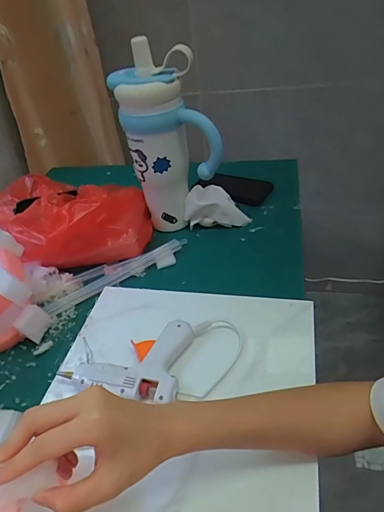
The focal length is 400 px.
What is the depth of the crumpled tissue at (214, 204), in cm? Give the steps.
Edges: (184, 219), (251, 219)
True size ~ 11.6 cm
Size in pixels = 251 - 184 = 67 px
Depth = focal length * true size / size in pixels = 400 * 11.6 / 67 = 69.3 cm
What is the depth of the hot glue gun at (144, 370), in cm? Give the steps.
Edges: (70, 384), (192, 328)
True size ~ 15.9 cm
Size in pixels = sqrt((192 - 70)**2 + (384 - 328)**2) = 134 px
Depth = focal length * true size / size in pixels = 400 * 15.9 / 134 = 47.5 cm
